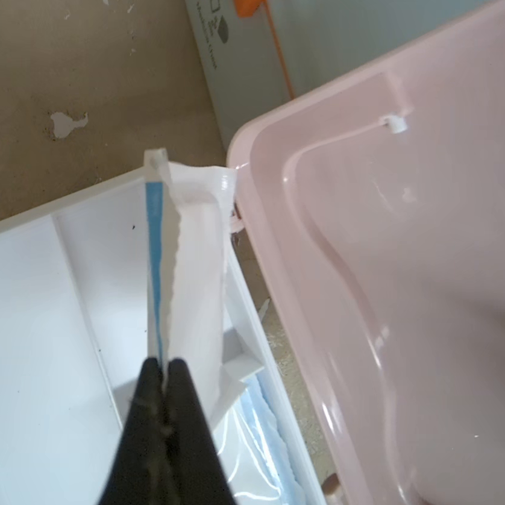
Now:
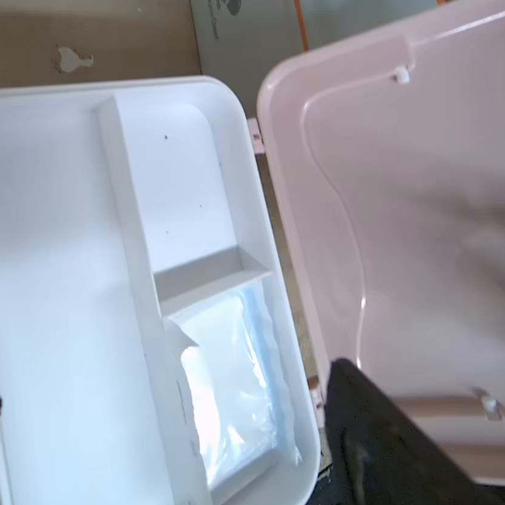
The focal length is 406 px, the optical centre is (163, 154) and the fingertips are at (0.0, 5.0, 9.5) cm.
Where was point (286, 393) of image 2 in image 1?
[301, 494]
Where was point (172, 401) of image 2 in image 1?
out of view
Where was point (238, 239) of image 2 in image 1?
[231, 321]
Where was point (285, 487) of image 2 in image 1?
out of view
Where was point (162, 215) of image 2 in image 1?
[138, 312]
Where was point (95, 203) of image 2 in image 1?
[68, 314]
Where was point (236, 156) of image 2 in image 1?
[213, 236]
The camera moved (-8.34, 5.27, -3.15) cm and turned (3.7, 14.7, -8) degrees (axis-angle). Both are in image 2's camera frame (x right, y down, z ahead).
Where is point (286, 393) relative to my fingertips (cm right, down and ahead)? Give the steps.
Match in image 1: (301, 494)
Lens distortion: small
Corrected for the turn = (301, 494) rotated by (-3.7, -14.7, 8) degrees = (146, 536)
Parallax in y = 536 − 393 = 143 px
Pixels from centre = 536 − 154 = 382 px
Depth = (focal length × move down − pixels from centre × move ahead) ÷ parallax = (406 × 5.27 − 382 × (-3.15)) ÷ 143 = (2139.62 − (-1203.3)) ÷ 143 = 3342.92 ÷ 143 = 23.4 cm
Right of the camera ≈ 7.1 cm
Down from the camera ≈ 12.9 cm
From the fingertips = (right, down, depth) − fingertips = (7.1, 12.9, 23.4) − (0.0, 5.0, 9.5) = (7.1, 7.9, 13.9) cm
Between the fingers? no
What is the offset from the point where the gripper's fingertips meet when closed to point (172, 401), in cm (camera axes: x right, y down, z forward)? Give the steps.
Match in image 1: out of view, so can't triangulate
Depth by eye ≈ 18.9 cm
Right of the camera ≈ 0.4 cm
Down from the camera ≈ 10.8 cm
From the fingertips = (right, down, depth) − fingertips = (0.4, 10.8, 18.9) − (0.0, 5.0, 9.5) = (0.4, 5.8, 9.4) cm
Between the fingers? no
